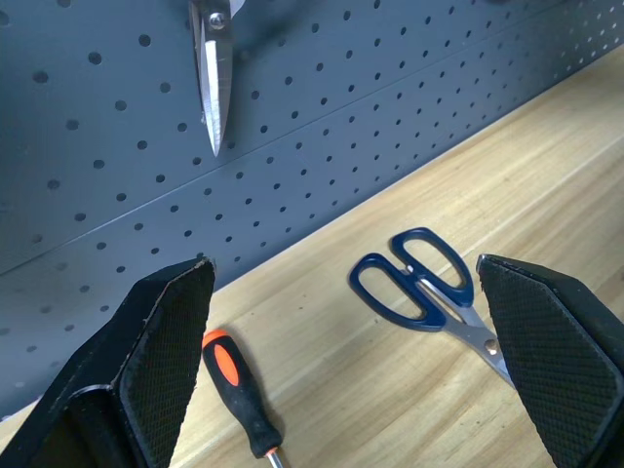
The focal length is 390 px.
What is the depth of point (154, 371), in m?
0.067
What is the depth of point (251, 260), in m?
0.322
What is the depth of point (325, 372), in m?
0.259
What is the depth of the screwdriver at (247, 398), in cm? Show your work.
Actual size ≈ 2.2 cm
Opposite edges: (228, 409), (261, 392)
Apparent size = √((261 - 228)² + (409 - 392)²) = 37 px
Distance = focal length · actual size / apparent size = 390 · 2.2 / 37 = 23.2 cm
